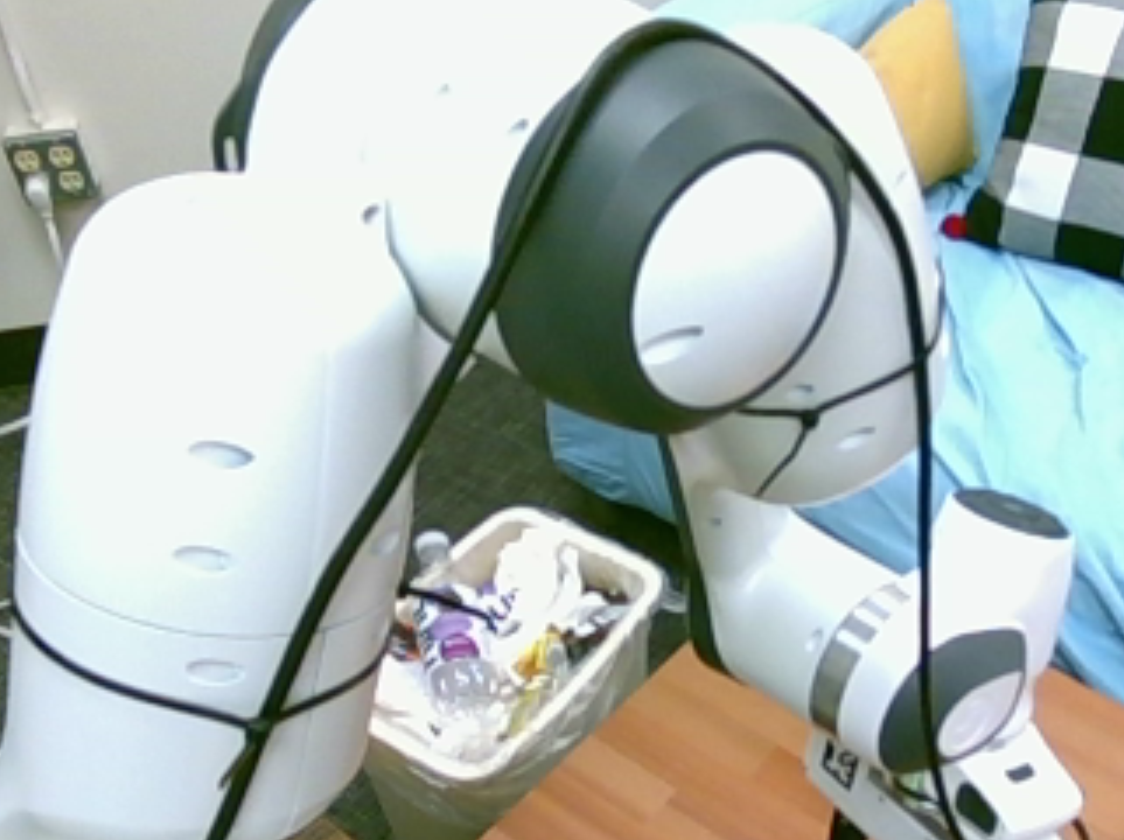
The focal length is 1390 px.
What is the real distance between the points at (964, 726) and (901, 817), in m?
0.168
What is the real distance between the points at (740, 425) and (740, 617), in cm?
22.6
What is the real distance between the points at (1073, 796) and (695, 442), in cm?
34.6
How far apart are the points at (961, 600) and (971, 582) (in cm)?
1.4
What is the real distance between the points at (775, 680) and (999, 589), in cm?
13.0
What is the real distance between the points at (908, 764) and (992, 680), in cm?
6.3
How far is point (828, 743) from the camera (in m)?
0.937
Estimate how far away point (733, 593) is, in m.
0.760
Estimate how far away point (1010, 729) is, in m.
0.813
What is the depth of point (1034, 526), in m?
0.758
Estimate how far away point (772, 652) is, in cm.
75.6
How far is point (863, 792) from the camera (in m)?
0.914
